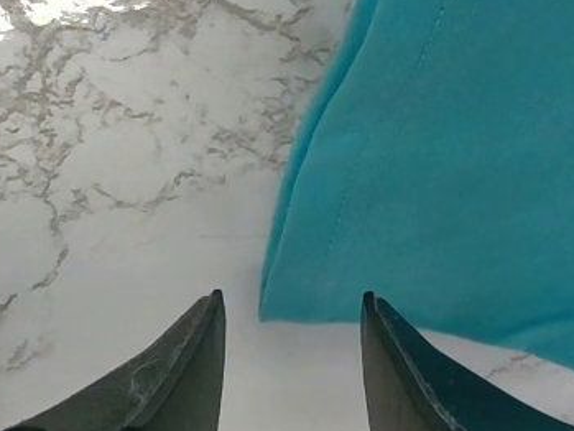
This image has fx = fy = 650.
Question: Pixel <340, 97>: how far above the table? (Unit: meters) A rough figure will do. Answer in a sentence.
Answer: Its height is 0.00 metres.

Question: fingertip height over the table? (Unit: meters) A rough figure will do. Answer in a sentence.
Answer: The drop is 0.02 metres.

